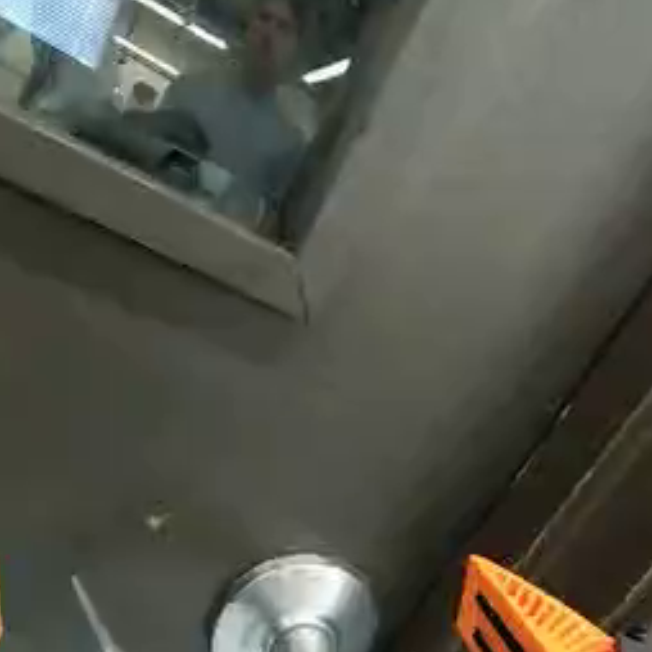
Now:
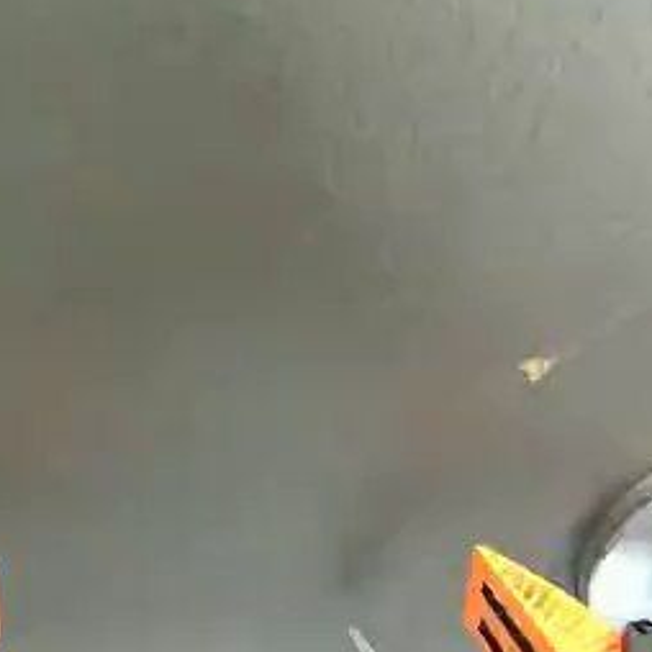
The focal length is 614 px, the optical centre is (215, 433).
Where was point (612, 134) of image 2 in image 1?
[167, 408]
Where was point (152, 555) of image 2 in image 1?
out of view
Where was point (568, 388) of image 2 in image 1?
[176, 533]
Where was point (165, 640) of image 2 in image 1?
out of view
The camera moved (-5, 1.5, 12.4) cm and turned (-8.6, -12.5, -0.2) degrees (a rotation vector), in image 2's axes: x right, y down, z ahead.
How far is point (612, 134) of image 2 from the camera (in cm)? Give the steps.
Same point in image 1: (167, 408)
Lens distortion: small
Corrected for the turn = (167, 408) rotated by (8.6, 12.5, 0.2) degrees = (302, 314)
Disparity in x = 302 - 612 = -310 px
Pixels from centre = 302 - 215 = 87 px
Depth = (focal length * move right - pixels from centre * move ahead) / disparity = (614 * (-5) - 87 * 12.4) / (-310) = (-3070 - 1078.8) / (-310) = -4148.8 / (-310) = 13.4 cm
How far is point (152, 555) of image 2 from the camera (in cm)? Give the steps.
Same point in image 1: out of view, so can't triangulate
Depth by eye ~ 20.2 cm
